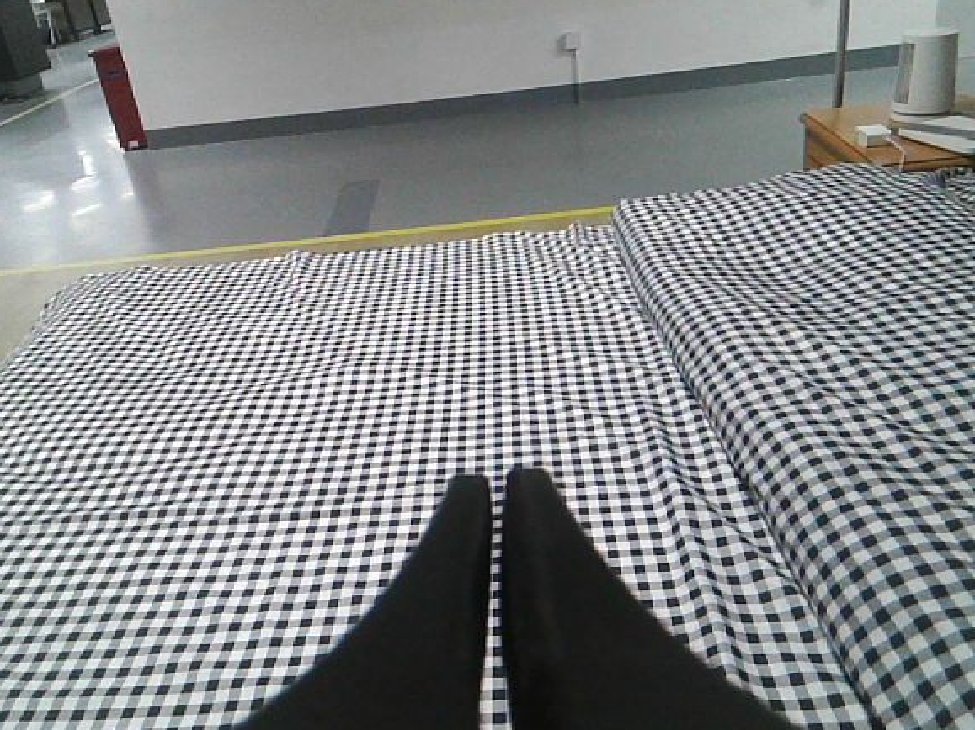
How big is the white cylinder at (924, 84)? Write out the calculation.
Actual size ≈ 17.6 cm
Opposite edges: (922, 116), (929, 30)
Size in pixels = √((929 − 922)² + (116 − 30)²) = 86 px
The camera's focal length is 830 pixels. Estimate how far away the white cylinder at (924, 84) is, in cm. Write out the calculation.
Distance = focal length × actual size ÷ size in pixels = 830 × 17.6 ÷ 86 = 169.9 cm
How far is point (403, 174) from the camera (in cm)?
366.9
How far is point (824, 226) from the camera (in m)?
1.17
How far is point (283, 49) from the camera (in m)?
4.38
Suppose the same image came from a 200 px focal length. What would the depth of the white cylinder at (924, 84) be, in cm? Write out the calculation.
Distance = focal length × actual size ÷ size in pixels = 200 × 17.6 ÷ 86 = 40.9 cm
